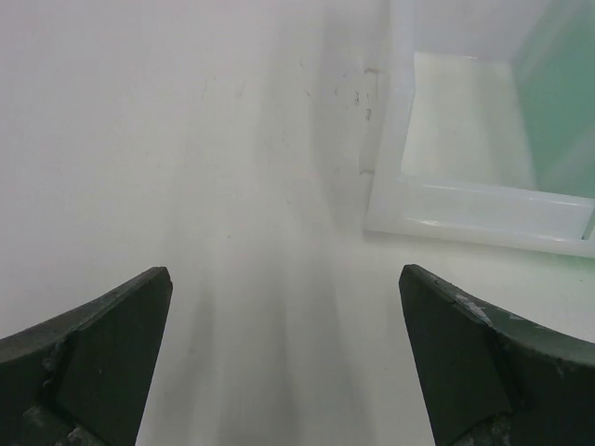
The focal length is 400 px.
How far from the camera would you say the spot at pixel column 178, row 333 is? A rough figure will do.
20 centimeters.
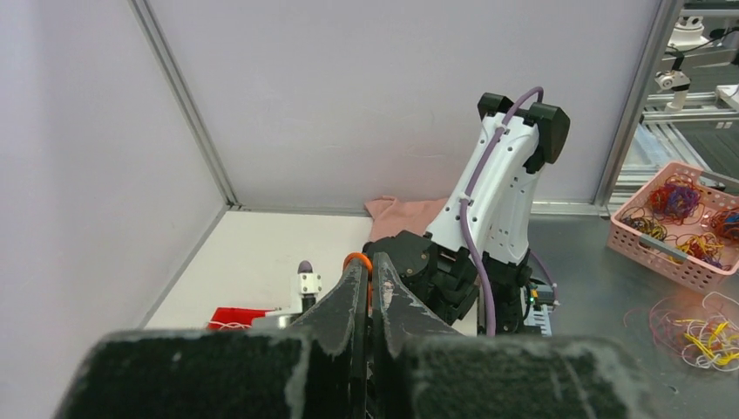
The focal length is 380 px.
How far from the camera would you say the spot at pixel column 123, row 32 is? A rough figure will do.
77 centimeters.
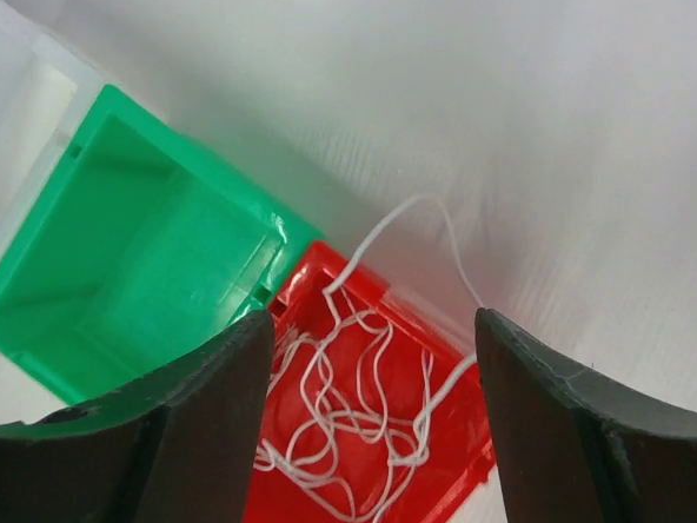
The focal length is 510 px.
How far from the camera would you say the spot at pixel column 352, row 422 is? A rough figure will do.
30 centimeters.
